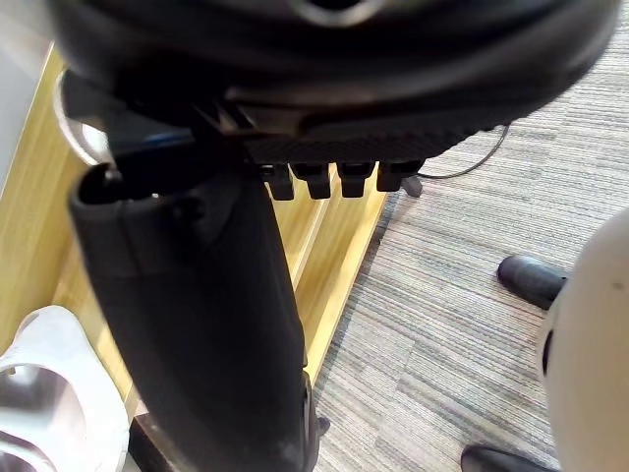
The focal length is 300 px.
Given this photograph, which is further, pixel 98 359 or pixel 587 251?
pixel 98 359

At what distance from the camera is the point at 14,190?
29.7 cm

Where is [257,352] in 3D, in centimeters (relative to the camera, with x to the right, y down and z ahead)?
(-1.2, 2.1, 5.4)

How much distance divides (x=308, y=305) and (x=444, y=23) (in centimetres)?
53.6

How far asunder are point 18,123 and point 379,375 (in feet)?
2.097

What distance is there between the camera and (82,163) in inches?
13.23

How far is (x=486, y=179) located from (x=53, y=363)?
2.136ft

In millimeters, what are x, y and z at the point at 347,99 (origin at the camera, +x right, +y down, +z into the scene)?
(4, -22, 45)

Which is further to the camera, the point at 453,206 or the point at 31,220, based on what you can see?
the point at 453,206

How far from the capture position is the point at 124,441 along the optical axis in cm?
23.1

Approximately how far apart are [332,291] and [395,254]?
0.518 ft

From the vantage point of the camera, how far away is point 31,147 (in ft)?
0.975

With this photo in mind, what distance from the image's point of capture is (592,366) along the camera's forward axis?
0.162 m

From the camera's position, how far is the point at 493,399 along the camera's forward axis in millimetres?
483

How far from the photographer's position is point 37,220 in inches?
12.57

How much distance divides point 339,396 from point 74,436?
47.0 centimetres

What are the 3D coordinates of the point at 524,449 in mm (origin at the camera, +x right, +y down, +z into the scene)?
(313, 328, 453)

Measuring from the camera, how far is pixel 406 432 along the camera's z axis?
53.9 centimetres

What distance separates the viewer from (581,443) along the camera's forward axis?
0.167 meters

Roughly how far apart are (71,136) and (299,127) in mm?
280

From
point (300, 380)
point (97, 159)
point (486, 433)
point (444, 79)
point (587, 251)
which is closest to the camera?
point (444, 79)

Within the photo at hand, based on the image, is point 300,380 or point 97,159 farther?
point 97,159

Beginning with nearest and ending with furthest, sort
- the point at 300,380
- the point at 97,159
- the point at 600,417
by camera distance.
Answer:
the point at 300,380
the point at 600,417
the point at 97,159
